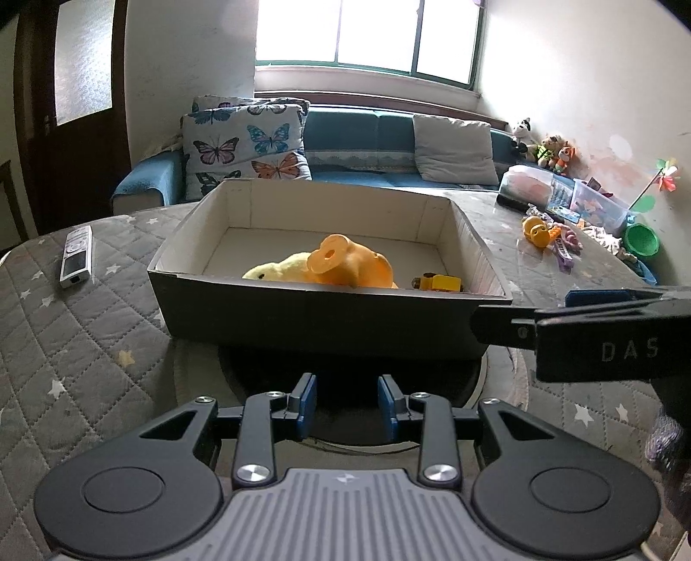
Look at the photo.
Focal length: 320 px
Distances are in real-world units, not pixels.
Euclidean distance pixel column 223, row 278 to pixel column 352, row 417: 13.3 cm
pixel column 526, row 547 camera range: 3.6 cm
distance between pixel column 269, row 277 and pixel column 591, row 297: 23.6 cm
